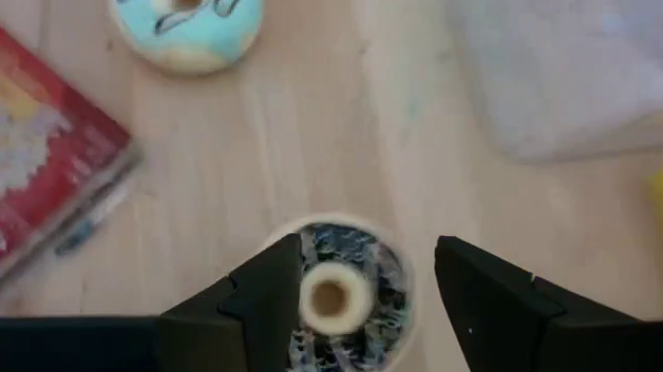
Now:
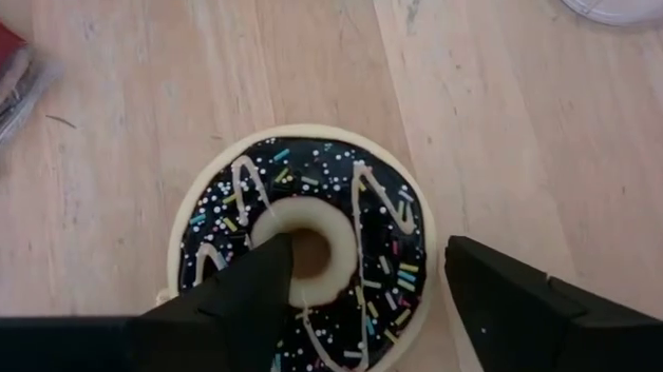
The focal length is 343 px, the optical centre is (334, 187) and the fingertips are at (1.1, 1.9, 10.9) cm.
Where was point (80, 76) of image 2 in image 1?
[165, 158]
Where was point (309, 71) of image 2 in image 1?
[334, 165]
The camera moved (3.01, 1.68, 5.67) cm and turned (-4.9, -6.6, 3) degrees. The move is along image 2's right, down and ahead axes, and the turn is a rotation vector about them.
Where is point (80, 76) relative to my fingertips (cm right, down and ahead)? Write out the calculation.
Same point in image 1: (165, 158)
Lens distortion: small
Without the rotation = (165, 158) rotated by (4.9, 6.6, -3) degrees = (208, 138)
Shift in x = 208 - 80 = 128 px
Pixels from centre = 208 - 334 = -126 px
Depth = (focal length · move right - pixels from centre · move ahead) / shift = (343 · 3.01 - (-126) · 5.67) / 128 = (1032.43 - (-714.42)) / 128 = 1746.85 / 128 = 13.6 cm
Right of the camera ≈ -10.2 cm
Down from the camera ≈ -4.5 cm
Offset = (right, down, depth) - fingertips = (-10.2, -4.5, 13.6) - (1.1, 1.9, 10.9) = (-11.3, -6.4, 2.7) cm
If I closed now, would that point be between the fingertips? no
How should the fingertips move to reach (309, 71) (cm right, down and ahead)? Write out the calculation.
Same point in image 1: (334, 165)
Lens distortion: small
Without the rotation = (334, 165) rotated by (4.9, 6.6, -3) degrees = (372, 134)
Shift in x = 372 - 309 = 63 px
Pixels from centre = 372 - 334 = 38 px
Depth = (focal length · move right - pixels from centre · move ahead) / shift = (343 · 3.01 - 38 · 5.67) / 63 = (1032.43 - 215.46) / 63 = 816.97 / 63 = 13.0 cm
Right of the camera = (x - centre x) · depth / focal length = (309 - 334) · 13.0 / 343 = -0.9 cm
Down from the camera = (y - centre y) · depth / focal length = (71 - 187) · 13.0 / 343 = -4.4 cm
Offset = (right, down, depth) - fingertips = (-0.9, -4.4, 13.0) - (1.1, 1.9, 10.9) = (-2.0, -6.3, 2.1) cm
If I closed now, would that point be between the fingertips? no
